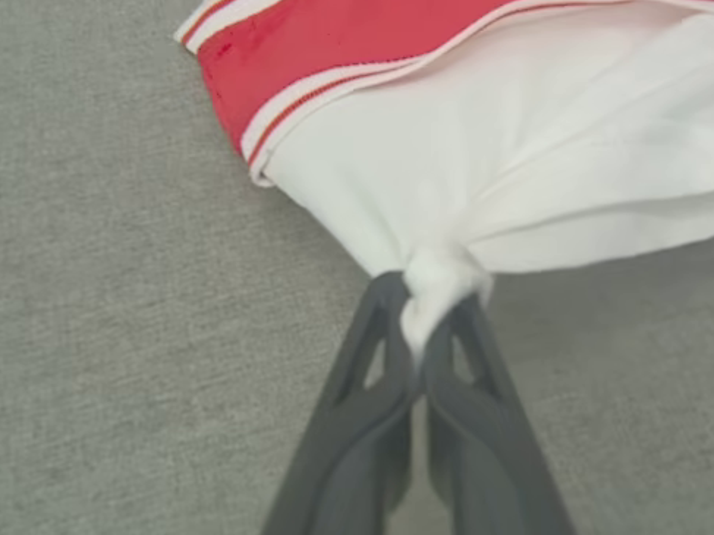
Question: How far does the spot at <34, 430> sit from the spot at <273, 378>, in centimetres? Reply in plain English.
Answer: The vector from the spot at <273, 378> to the spot at <34, 430> has a length of 6.0 cm.

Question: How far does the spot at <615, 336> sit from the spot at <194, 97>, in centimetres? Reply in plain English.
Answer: The vector from the spot at <194, 97> to the spot at <615, 336> has a length of 15.9 cm.

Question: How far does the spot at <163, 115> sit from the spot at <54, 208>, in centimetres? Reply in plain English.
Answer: The vector from the spot at <54, 208> to the spot at <163, 115> has a length of 4.6 cm.

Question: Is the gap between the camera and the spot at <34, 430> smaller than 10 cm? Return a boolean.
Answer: false

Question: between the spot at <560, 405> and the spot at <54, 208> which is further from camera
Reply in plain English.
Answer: Seen from the camera, of the spot at <560, 405> and the spot at <54, 208> the further one is the spot at <54, 208>.

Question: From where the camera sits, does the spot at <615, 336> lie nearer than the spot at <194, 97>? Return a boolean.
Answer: true

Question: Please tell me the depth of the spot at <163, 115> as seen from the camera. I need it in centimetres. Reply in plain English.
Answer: The distance between the lens and the spot at <163, 115> is 24.7 cm.

